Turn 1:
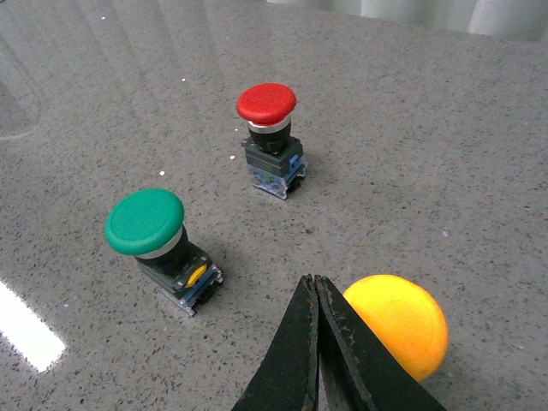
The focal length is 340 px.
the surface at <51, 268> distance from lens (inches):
9.7
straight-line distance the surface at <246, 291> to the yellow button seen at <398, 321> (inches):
4.6
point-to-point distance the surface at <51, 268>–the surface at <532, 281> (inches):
12.7
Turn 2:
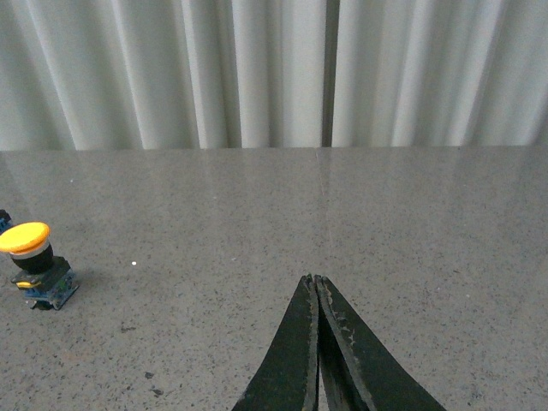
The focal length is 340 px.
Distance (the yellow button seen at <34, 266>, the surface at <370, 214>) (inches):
14.5
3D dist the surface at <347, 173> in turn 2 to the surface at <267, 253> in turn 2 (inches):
9.6
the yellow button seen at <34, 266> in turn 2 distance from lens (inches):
11.3
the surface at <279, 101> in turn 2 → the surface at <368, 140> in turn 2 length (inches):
7.7
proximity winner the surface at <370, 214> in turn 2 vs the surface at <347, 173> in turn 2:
surface at <370, 214> in turn 2
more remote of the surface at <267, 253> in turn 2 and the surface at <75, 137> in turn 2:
surface at <75, 137> in turn 2
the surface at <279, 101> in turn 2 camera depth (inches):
26.0
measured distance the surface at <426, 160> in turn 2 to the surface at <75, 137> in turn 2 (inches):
26.6
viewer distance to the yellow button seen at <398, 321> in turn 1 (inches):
4.8
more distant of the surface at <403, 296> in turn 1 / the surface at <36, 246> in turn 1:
surface at <36, 246> in turn 1
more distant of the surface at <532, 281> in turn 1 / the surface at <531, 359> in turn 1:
surface at <532, 281> in turn 1
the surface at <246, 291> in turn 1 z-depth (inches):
8.6
